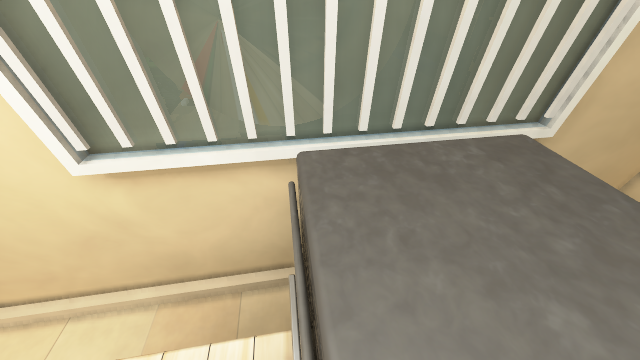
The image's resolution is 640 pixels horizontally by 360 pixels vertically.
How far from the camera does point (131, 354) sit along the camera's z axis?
112.7 cm

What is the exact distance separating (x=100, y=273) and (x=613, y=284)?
1807mm

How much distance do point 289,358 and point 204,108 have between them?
2.225ft

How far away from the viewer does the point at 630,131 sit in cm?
110.8

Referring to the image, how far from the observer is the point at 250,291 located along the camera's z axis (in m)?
1.362

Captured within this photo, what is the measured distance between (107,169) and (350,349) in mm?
886

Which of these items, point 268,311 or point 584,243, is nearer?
point 584,243

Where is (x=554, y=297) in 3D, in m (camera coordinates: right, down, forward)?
(0.362, 0.181, 0.357)

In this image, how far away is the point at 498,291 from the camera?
363mm

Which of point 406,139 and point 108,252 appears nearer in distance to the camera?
point 406,139

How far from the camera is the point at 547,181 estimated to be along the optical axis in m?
0.569

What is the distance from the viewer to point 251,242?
1.203 meters

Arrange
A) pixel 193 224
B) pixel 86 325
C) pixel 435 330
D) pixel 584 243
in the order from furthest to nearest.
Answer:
pixel 86 325
pixel 193 224
pixel 584 243
pixel 435 330

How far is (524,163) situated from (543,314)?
43.9 cm

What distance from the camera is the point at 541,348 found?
30.6cm

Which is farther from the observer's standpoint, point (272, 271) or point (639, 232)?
point (272, 271)

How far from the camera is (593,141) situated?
1.113 m

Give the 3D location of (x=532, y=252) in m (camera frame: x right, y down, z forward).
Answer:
(0.383, 0.131, 0.417)

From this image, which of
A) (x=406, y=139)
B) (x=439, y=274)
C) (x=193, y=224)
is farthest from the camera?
(x=193, y=224)

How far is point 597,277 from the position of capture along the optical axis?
1.253 feet

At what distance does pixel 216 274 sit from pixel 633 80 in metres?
2.120

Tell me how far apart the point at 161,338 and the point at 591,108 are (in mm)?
2261

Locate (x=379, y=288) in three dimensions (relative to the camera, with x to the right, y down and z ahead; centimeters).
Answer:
(9.4, 17.1, 36.5)
